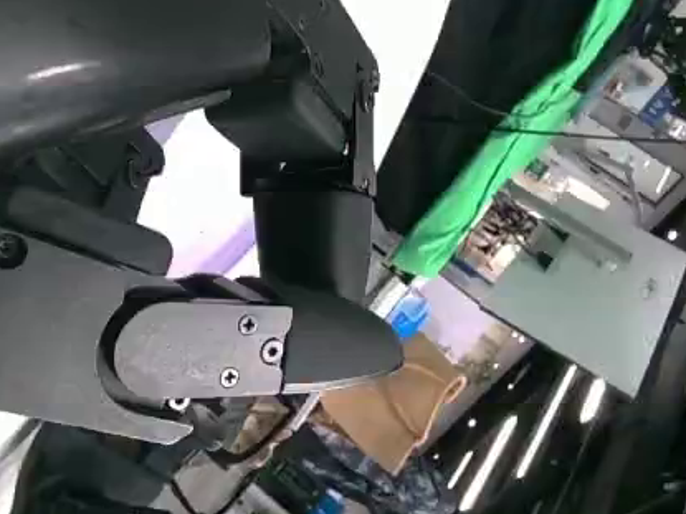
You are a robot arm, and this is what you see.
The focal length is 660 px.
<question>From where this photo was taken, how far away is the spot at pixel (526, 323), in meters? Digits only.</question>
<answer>1.399</answer>
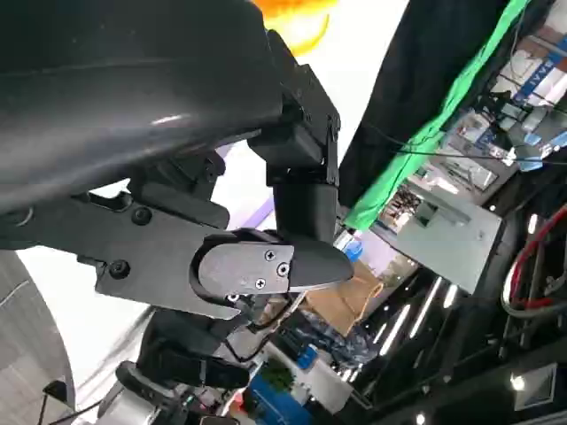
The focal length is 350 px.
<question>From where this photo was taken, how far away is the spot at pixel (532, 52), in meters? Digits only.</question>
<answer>5.241</answer>
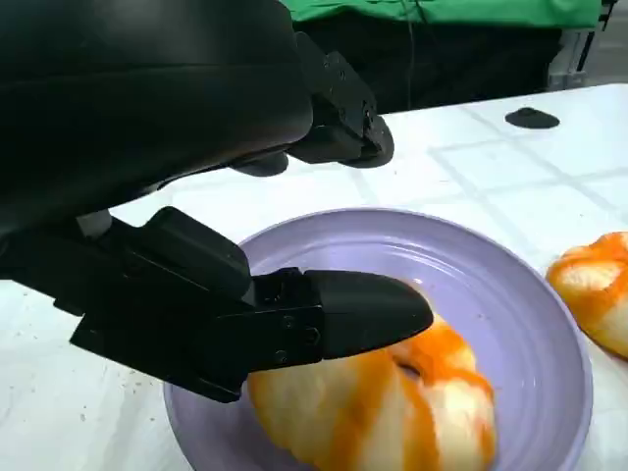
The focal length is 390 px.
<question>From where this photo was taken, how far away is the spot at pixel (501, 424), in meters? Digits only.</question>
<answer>0.167</answer>
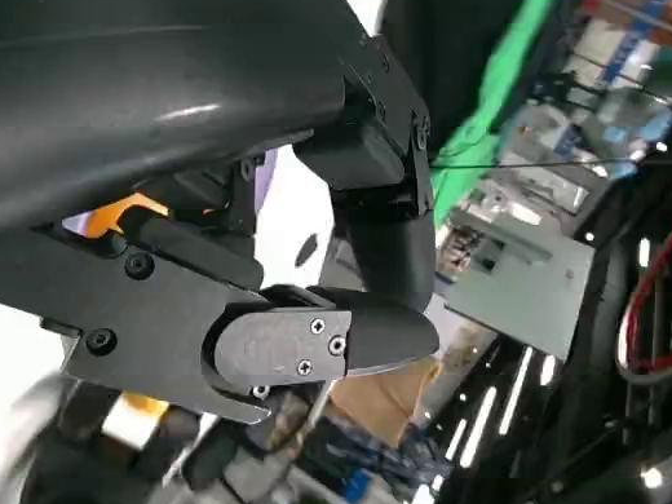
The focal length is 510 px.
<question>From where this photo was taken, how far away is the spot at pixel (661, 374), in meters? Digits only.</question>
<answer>3.154</answer>
